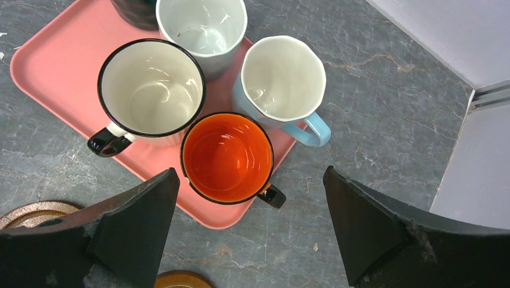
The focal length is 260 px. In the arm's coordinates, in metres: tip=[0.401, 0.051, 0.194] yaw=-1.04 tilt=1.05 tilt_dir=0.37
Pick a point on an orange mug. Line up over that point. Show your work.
Orange mug: at (227, 158)
Where the gripper would land: (214, 178)
Gap right in the image ≈ 0.016 m
Gap up in the image ≈ 0.025 m
Image right, in the arm's axes = (cos(yaw), sin(yaw)) = (cos(-1.04), sin(-1.04)) = (0.506, -0.862)
Image up, in the arm's axes = (-sin(yaw), cos(yaw)) = (0.862, 0.506)
Move = gap right × image right + gap up × image up = 0.016 × (0.506, -0.862) + 0.025 × (0.862, 0.506) = (0.030, -0.001) m
Target = tip + move = (0.401, 0.051) + (0.030, -0.001) = (0.431, 0.050) m
Length of the move = √(0.030² + (-0.001)²) = 0.030 m
Already lined up (within 0.02 m)? 0.030 ≥ 0.02, so no
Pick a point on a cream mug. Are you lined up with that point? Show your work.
Cream mug: at (151, 81)
Where the gripper would land: (214, 178)
Gap right in the image ≈ -0.078 m
Gap up in the image ≈ 0.113 m
Image right, in the arm's axes = (cos(yaw), sin(yaw)) = (cos(-1.04), sin(-1.04)) = (0.506, -0.862)
Image up, in the arm's axes = (-sin(yaw), cos(yaw)) = (0.862, 0.506)
Move = gap right × image right + gap up × image up = -0.078 × (0.506, -0.862) + 0.113 × (0.862, 0.506) = (0.058, 0.124) m
Target = tip + move = (0.401, 0.051) + (0.058, 0.124) = (0.459, 0.175) m
Length of the move = √(0.058² + 0.124²) = 0.137 m
Lined up (within 0.02 m)? 0.137 ≥ 0.02, so no
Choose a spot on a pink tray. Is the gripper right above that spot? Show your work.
Pink tray: at (57, 61)
Where the gripper would land: (214, 178)
Gap right in the image ≈ -0.180 m
Gap up in the image ≈ 0.131 m
Image right, in the arm's axes = (cos(yaw), sin(yaw)) = (cos(-1.04), sin(-1.04)) = (0.506, -0.862)
Image up, in the arm's axes = (-sin(yaw), cos(yaw)) = (0.862, 0.506)
Move = gap right × image right + gap up × image up = -0.180 × (0.506, -0.862) + 0.131 × (0.862, 0.506) = (0.022, 0.221) m
Target = tip + move = (0.401, 0.051) + (0.022, 0.221) = (0.423, 0.272) m
Length of the move = √(0.022² + 0.221²) = 0.222 m
Lined up (within 0.02 m)? 0.222 ≥ 0.02, so no
